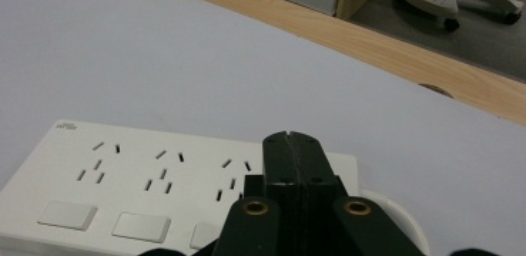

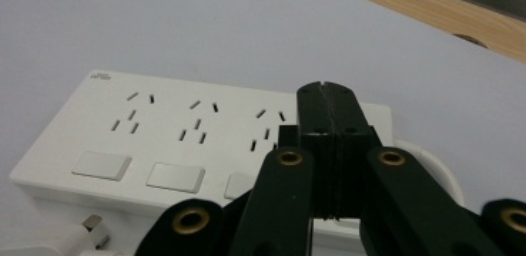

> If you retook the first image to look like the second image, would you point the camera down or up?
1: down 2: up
1
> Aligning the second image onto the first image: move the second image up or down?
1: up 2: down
2
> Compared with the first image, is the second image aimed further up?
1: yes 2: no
2
